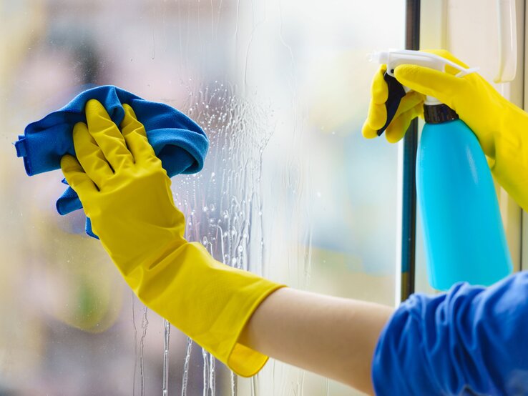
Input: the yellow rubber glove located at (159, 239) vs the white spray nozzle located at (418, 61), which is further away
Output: My answer is the white spray nozzle.
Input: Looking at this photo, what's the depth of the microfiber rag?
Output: 79.7 cm, roughly.
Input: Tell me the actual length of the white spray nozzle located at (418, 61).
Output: Roughly 11.8 cm.
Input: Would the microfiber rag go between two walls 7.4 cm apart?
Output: nope
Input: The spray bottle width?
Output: About 8.0 cm.
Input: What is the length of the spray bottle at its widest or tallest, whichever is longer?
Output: Probably 26.5 cm.
